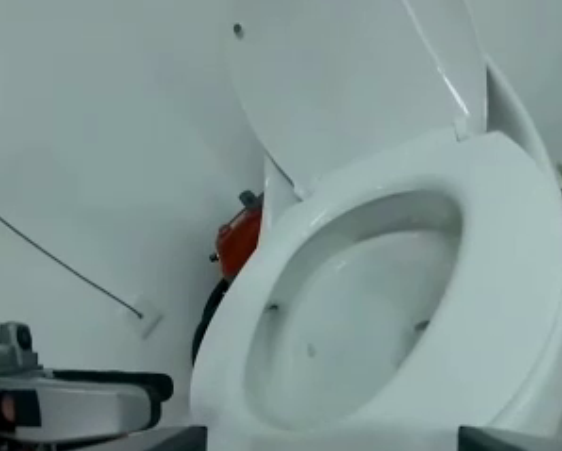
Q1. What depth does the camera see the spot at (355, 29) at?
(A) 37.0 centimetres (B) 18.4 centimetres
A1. A

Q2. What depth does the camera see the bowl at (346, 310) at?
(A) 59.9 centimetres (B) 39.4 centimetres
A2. B

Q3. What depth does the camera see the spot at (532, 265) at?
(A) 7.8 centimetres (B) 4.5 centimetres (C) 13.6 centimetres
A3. C

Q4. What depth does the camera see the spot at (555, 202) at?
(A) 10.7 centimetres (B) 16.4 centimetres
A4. B

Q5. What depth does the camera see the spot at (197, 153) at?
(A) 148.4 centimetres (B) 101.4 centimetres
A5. B

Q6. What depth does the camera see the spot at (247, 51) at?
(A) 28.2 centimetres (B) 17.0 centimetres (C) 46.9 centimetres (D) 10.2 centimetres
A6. C

